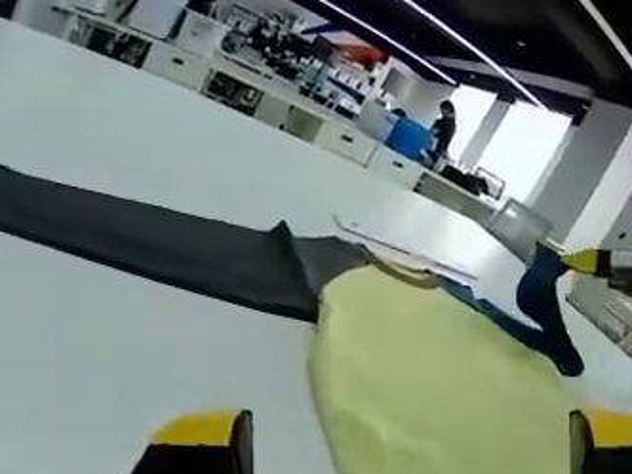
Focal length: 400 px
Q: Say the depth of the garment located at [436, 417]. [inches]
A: 10.5in
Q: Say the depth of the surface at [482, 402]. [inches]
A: 12.2in
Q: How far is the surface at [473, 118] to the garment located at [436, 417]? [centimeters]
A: 572.1cm
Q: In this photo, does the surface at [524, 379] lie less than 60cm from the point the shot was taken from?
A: Yes
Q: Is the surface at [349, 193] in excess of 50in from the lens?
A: No
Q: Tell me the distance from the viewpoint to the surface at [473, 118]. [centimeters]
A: 525.5cm
